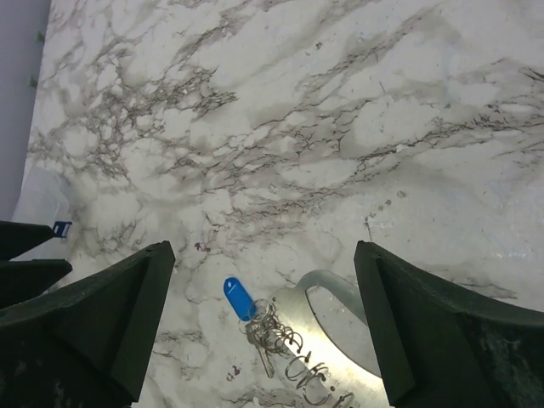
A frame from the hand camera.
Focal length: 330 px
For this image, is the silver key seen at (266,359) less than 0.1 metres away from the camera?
No.
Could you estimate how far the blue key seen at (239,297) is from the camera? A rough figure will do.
33 centimetres.
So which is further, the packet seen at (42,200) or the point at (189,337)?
The packet seen at (42,200).
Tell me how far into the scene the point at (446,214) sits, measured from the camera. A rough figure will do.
24 centimetres.
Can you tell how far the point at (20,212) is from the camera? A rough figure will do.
58 centimetres.
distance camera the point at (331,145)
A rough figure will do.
30 centimetres.
